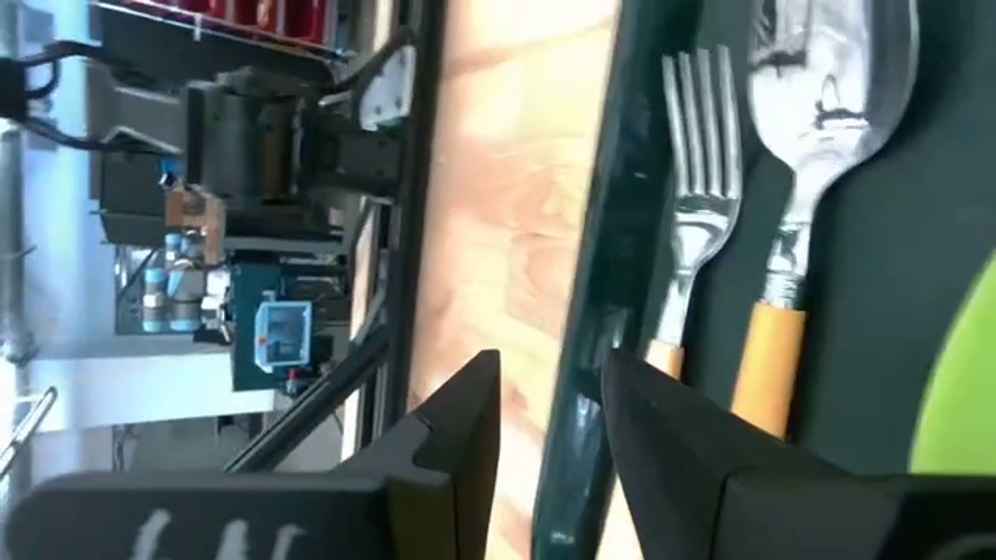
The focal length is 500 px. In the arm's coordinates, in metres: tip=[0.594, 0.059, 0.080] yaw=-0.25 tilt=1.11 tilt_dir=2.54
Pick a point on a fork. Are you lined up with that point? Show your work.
Fork: at (696, 185)
Where the gripper would land if lowered vertically: (744, 344)
Offset right in the image ≈ -0.021 m
Offset up in the image ≈ 0.046 m
Image right, in the arm's axes = (cos(yaw), sin(yaw)) = (cos(-0.25), sin(-0.25)) = (0.969, -0.247)
Image up, in the arm's axes = (-sin(yaw), cos(yaw)) = (0.247, 0.969)
Move = offset right × image right + offset up × image up = -0.021 × (0.969, -0.247) + 0.046 × (0.247, 0.969) = (-0.009, 0.050) m
Goal = tip + move = (0.594, 0.059) + (-0.009, 0.050) = (0.585, 0.109) m
Length of the move = √((-0.009)² + 0.050²) = 0.051 m
Lined up (within 0.02 m)? 0.051 ≥ 0.02, so no
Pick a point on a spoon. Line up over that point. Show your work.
Spoon: at (810, 140)
Where the gripper would land if lowered vertically: (744, 344)
Offset right in the image ≈ 0.014 m
Offset up in the image ≈ 0.054 m
Image right, in the arm's axes = (cos(yaw), sin(yaw)) = (cos(-0.25), sin(-0.25)) = (0.969, -0.247)
Image up, in the arm's axes = (-sin(yaw), cos(yaw)) = (0.247, 0.969)
Move = offset right × image right + offset up × image up = 0.014 × (0.969, -0.247) + 0.054 × (0.247, 0.969) = (0.027, 0.049) m
Goal = tip + move = (0.594, 0.059) + (0.027, 0.049) = (0.621, 0.108) m
Length of the move = √(0.027² + 0.049²) = 0.056 m
Lined up to begin with (within 0.02 m)? 0.056 ≥ 0.02, so no
